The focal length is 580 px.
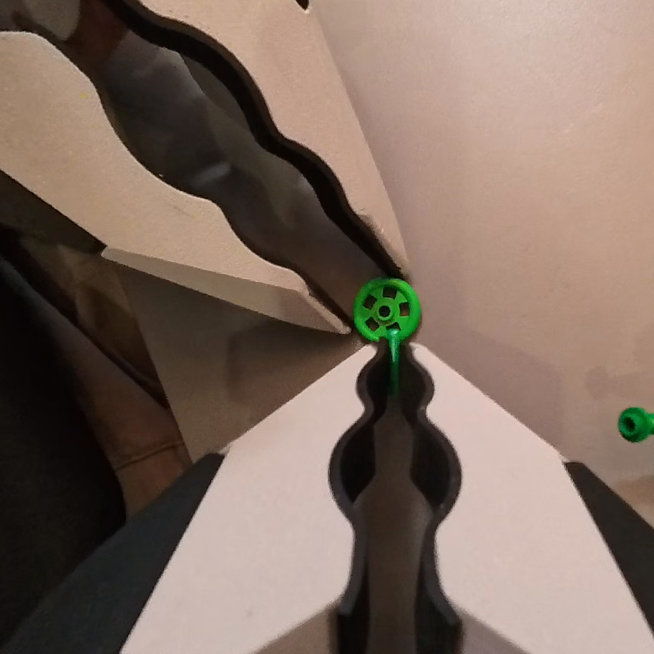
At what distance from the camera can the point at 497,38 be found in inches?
6.52

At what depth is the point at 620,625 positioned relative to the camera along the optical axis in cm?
6.0

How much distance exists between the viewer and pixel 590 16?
0.157 metres

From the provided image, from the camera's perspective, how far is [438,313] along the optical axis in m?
0.158

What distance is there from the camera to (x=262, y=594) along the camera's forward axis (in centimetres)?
7.0

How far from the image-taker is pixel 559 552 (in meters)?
0.071

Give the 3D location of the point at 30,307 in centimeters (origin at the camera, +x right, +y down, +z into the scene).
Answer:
(-10.6, -0.5, 23.2)

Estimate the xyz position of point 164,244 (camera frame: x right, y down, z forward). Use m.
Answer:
(-0.033, -0.017, 0.134)

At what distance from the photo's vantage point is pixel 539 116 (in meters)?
0.158

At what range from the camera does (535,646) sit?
59 mm

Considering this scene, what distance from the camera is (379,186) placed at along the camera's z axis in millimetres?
149
